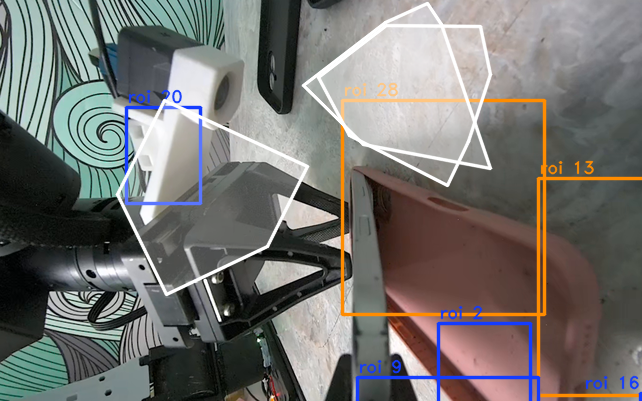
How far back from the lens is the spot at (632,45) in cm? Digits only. 7.3
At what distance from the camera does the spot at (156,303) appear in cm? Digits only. 17.4
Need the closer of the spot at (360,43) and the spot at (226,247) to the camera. spot at (226,247)
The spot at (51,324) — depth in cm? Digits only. 67.6
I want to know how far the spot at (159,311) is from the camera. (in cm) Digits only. 17.6
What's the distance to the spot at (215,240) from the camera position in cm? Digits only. 16.1
